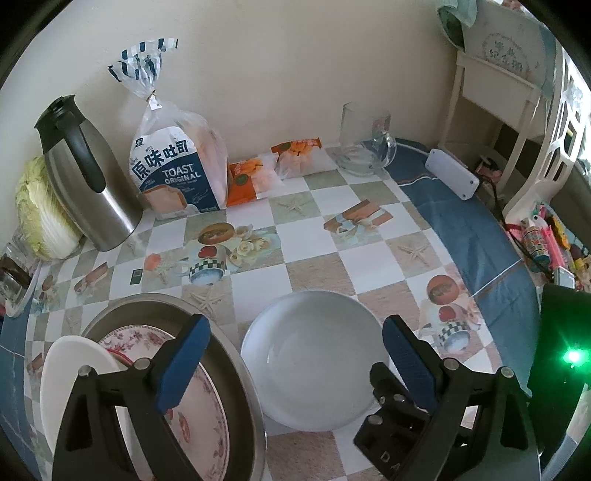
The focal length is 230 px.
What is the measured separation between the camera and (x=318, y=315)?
19.3 cm

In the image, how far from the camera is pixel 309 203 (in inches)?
13.04

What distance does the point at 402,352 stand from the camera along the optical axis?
8.7cm

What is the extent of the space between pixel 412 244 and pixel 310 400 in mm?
231

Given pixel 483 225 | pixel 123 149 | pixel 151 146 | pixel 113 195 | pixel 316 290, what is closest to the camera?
pixel 316 290

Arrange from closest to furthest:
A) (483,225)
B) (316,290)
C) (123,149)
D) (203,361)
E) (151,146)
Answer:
(203,361)
(316,290)
(151,146)
(483,225)
(123,149)

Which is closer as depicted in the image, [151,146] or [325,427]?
[325,427]

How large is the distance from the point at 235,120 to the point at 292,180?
166 mm

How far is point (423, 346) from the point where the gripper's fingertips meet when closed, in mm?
76

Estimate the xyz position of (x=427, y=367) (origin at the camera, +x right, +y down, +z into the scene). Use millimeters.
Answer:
(50, 43, 67)

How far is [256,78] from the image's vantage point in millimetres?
305

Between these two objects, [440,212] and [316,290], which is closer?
[316,290]

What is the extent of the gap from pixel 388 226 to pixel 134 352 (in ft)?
1.143

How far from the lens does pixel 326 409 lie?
0.152 meters

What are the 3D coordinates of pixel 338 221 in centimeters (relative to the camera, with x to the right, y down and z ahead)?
(6.1, -4.5, 30.7)

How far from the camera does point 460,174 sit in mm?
323

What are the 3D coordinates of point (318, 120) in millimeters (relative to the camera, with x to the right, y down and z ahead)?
(49, -269, 400)

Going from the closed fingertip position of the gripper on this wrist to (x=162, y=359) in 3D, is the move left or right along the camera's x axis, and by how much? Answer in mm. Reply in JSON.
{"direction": "left", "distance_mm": 52}

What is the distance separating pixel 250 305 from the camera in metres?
0.241

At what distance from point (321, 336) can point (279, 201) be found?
21.5cm

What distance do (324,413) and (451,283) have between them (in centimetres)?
22.0

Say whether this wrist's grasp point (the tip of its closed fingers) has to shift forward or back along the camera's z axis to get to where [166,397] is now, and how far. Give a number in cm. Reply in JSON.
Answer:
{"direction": "back", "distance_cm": 7.0}

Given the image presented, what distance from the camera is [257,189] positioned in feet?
1.054

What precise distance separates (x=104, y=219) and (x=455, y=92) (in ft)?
2.506

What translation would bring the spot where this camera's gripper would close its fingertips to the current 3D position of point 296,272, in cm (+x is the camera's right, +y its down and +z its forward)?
(0.2, -1.4, 13.3)

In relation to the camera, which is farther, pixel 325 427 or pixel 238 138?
pixel 238 138

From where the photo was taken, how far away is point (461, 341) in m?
0.195
